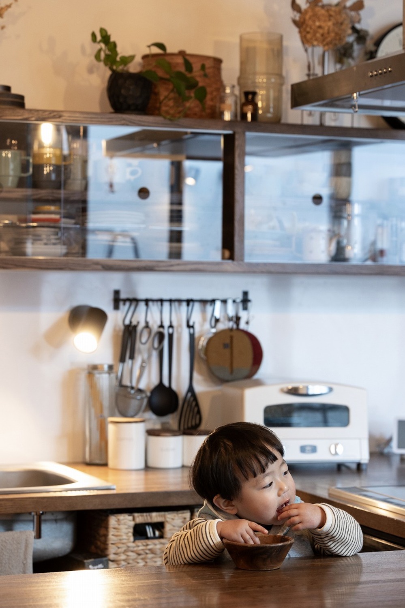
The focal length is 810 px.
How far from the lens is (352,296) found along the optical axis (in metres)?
3.07

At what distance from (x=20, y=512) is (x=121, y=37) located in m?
1.63

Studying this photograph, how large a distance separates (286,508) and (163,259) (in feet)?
4.14

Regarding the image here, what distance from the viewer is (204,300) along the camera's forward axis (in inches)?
115

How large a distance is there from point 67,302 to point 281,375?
32.7 inches

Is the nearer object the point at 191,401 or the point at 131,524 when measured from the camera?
the point at 131,524

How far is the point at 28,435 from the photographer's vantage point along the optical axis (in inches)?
108

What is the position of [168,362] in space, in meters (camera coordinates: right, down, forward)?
(-0.12, 0.21, 2.86)

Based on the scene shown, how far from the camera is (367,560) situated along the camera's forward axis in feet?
4.59

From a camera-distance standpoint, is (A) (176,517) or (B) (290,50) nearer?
(A) (176,517)

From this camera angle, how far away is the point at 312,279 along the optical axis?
9.93 feet

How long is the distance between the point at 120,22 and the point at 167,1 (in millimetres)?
191

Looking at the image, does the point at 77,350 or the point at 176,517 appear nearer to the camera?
the point at 176,517

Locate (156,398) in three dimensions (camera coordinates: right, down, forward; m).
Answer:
(-0.16, 0.33, 2.85)

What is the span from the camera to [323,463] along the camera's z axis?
270 cm

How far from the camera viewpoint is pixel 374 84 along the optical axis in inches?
73.2

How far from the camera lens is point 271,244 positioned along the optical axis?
2674mm

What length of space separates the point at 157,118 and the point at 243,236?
460 mm

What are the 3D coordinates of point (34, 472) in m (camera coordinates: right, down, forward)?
(-0.54, 0.54, 2.59)

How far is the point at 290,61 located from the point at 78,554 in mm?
1868

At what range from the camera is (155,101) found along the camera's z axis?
2633mm
